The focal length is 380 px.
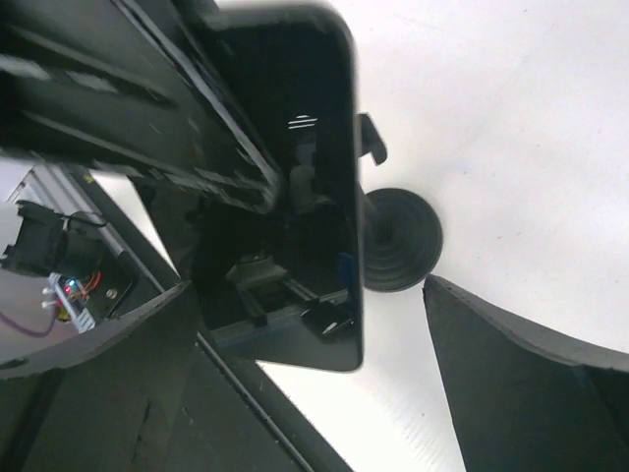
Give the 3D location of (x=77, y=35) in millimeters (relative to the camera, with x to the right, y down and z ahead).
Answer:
(-52, -45, 83)

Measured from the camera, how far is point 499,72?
416mm

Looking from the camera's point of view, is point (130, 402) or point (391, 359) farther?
point (391, 359)

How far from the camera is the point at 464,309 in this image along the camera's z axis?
4.31 inches

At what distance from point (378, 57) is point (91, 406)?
19.98 inches

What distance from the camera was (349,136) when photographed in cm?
9.8

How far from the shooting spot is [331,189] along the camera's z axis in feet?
0.356

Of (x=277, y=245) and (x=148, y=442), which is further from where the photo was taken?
(x=277, y=245)

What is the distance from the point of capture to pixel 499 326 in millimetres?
94

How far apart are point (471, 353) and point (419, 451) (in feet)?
0.931

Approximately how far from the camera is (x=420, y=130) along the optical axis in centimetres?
43.3

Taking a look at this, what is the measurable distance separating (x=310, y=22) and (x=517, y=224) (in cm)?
34.1

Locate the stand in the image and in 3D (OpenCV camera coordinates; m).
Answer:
[398,240], at (0.085, -0.001, 0.392)

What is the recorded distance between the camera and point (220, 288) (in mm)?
142

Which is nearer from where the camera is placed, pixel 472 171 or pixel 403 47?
pixel 472 171

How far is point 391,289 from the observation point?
383mm

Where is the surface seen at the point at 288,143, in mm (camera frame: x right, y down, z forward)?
(-7, -26, 101)

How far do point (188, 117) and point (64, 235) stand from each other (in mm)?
511
